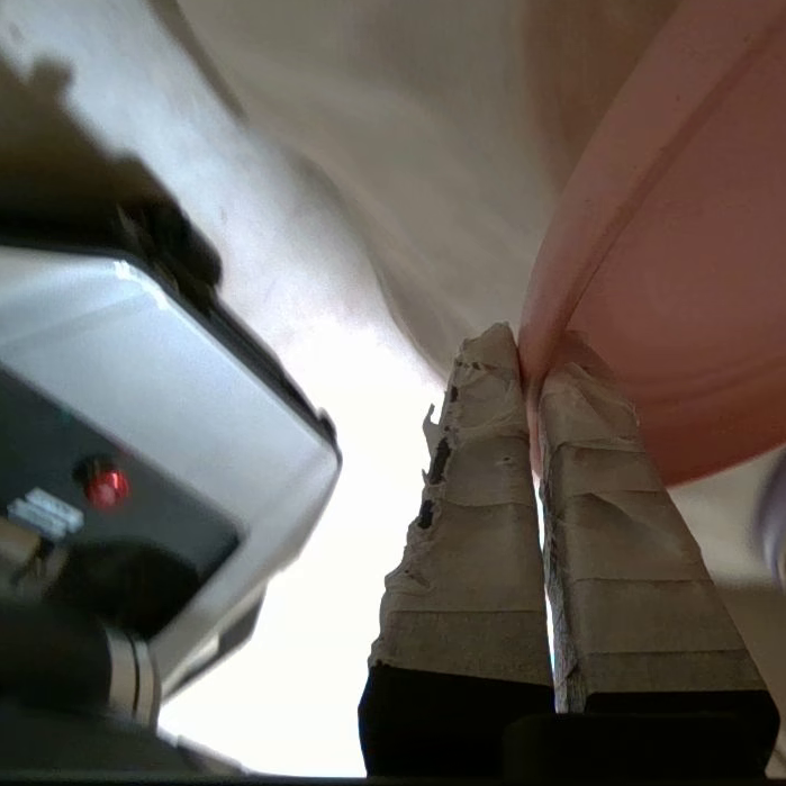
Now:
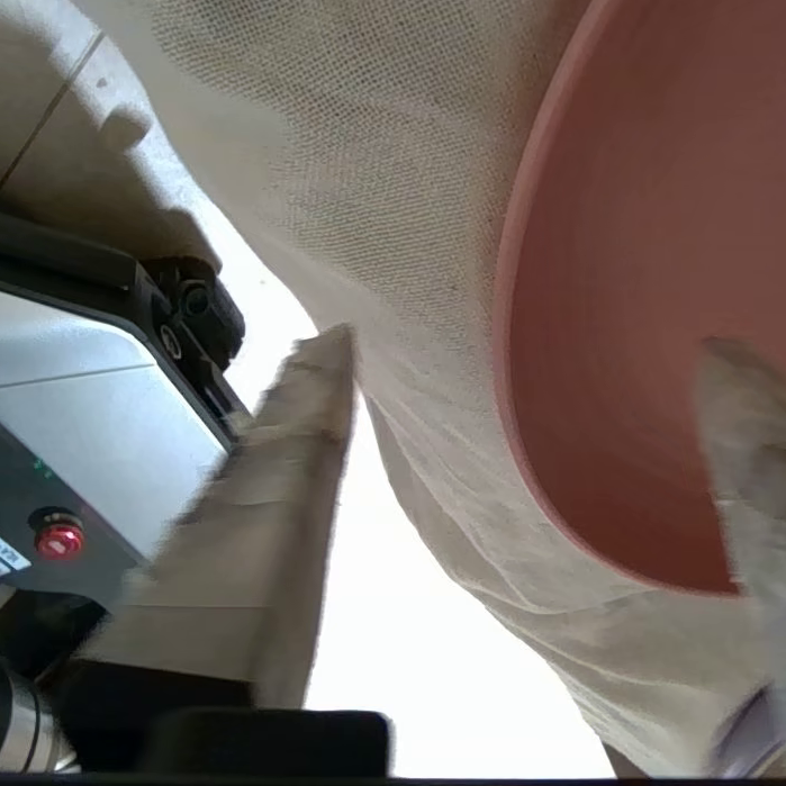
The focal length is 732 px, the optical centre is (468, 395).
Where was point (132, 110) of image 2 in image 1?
[51, 55]
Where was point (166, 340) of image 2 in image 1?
[161, 271]
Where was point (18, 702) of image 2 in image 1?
[115, 647]
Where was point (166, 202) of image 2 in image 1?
[110, 148]
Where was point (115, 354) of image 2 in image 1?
[120, 292]
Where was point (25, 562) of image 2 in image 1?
[78, 514]
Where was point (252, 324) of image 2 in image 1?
[222, 257]
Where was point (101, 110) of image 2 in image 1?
[21, 61]
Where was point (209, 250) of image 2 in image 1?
[165, 193]
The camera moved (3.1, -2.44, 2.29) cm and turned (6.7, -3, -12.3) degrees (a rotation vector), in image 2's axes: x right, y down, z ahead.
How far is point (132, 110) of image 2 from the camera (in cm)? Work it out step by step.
Same point in image 1: (51, 55)
Lens distortion: small
Corrected for the turn = (51, 55) rotated by (-6.7, 3, 12.3) degrees = (186, 91)
Parallax in x = 186 - 132 = 54 px
Pixels from centre = 186 - 468 = -282 px
Depth = (focal length * move right - pixels from centre * move ahead) / parallax = (732 * 3.1 - (-282) * 2.29) / 54 = (2269.2 - (-645.78)) / 54 = 2914.98 / 54 = 54.0 cm
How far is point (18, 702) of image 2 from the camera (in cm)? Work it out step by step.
Same point in image 1: (115, 647)
Lens distortion: too large to triangulate
Depth ≈ 42.2 cm
